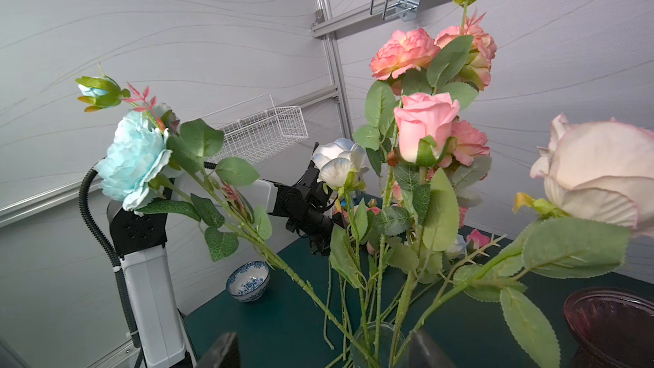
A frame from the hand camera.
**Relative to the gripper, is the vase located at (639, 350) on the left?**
nope

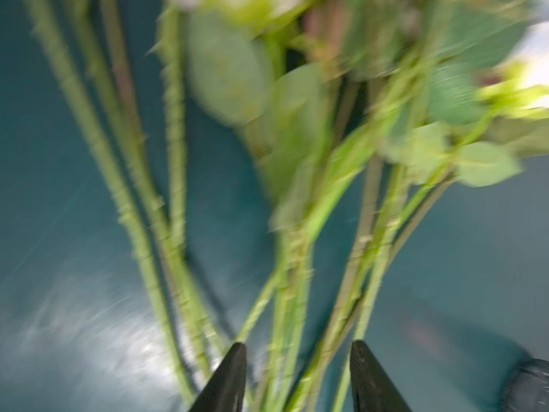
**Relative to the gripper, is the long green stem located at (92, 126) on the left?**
yep

